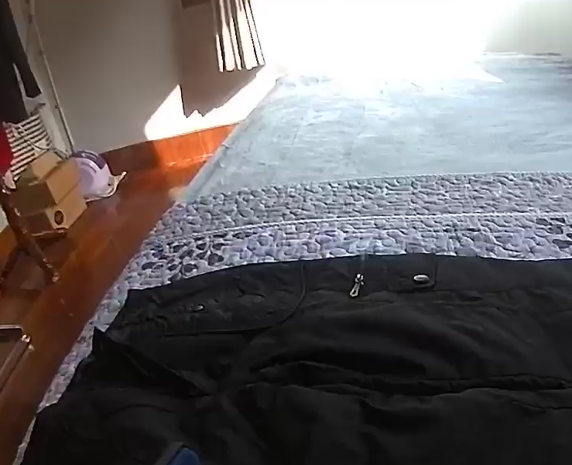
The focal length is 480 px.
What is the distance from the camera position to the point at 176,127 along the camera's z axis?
2347mm

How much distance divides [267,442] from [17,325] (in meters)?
1.695

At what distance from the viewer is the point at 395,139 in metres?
0.886

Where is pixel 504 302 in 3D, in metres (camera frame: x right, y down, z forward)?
(0.190, 0.058, 0.379)

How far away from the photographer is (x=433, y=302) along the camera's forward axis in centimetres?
38.8

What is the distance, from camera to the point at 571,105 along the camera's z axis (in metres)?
0.912

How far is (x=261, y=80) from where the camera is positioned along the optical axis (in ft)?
6.960

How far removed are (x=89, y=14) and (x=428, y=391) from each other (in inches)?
96.44

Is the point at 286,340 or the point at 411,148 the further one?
the point at 411,148

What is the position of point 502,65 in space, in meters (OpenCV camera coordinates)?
(0.626, -0.536, 1.280)

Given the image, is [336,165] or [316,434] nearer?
[316,434]

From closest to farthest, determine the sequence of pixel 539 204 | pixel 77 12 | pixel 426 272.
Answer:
pixel 426 272
pixel 539 204
pixel 77 12

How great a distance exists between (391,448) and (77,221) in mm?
2305

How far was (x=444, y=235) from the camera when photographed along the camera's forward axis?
0.540m

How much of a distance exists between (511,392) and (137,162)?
2489 mm

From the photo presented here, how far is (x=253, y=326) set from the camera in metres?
0.412

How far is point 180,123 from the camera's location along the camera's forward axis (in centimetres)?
233.0

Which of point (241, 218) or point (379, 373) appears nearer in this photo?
point (379, 373)

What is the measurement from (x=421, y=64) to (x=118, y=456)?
141.9 cm

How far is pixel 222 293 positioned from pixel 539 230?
37.9cm

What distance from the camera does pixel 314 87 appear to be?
1.369 meters

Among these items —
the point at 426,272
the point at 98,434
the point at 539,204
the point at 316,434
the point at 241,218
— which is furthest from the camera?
the point at 241,218

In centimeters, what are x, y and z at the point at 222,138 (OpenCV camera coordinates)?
(-32.5, -46.9, 232.2)
